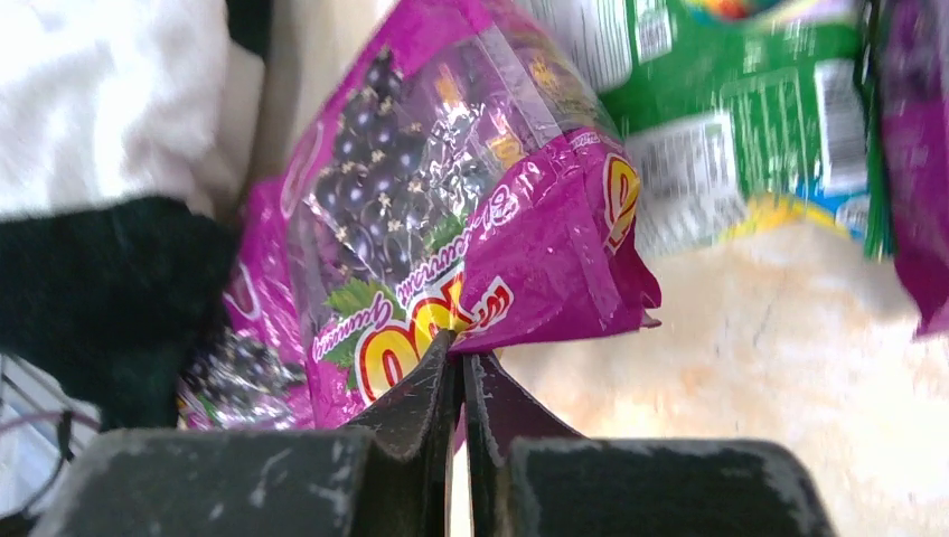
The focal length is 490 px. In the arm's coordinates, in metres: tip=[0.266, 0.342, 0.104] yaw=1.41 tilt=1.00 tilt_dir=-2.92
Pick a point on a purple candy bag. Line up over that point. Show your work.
Purple candy bag: pixel (923, 192)
Going straight down, the gripper lands at: (557, 320)
Offset right in the image ≈ 0.116 m
Offset up in the image ≈ 0.040 m
Image right, in the arm's axes = (cos(yaw), sin(yaw)) = (cos(1.41), sin(1.41)) = (0.160, 0.987)
Image up, in the arm's axes = (-sin(yaw), cos(yaw)) = (-0.987, 0.160)
Move = offset right · image right + offset up · image up = 0.116 · (0.160, 0.987) + 0.040 · (-0.987, 0.160) = (-0.021, 0.121) m
Target = tip + move = (0.266, 0.342) + (-0.021, 0.121) = (0.245, 0.463) m
Length of the move = √((-0.021)² + 0.121²) = 0.123 m
Lined up already (within 0.02 m)? 0.123 ≥ 0.02, so no
